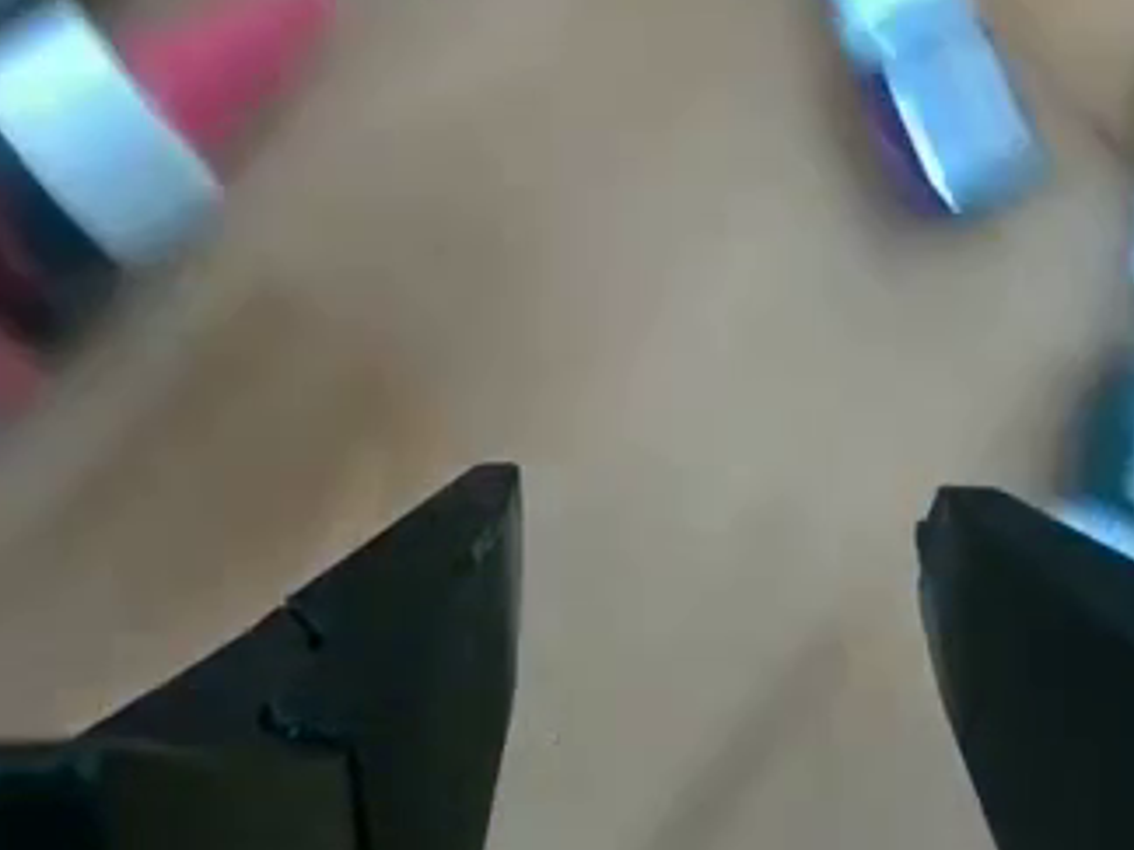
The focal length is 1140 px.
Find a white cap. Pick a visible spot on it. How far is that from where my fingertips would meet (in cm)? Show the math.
Where the fingertips would meet: at (731, 520), depth ≈ 11.0 cm
White cap: at (106, 155), depth ≈ 12.4 cm
Forward = object depth - fingertip depth = 12.4 - 11.0 = 1.4 cm
Right of the fingertips ≈ -6.7 cm
Down from the fingertips ≈ -3.7 cm
Straight-line distance = √(forward² + right² + down²) = √(1.4² + (-6.7)² + (-3.7)²) = 7.8 cm
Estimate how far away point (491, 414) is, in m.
0.15
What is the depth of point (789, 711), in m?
0.15
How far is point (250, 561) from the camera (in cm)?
14.6
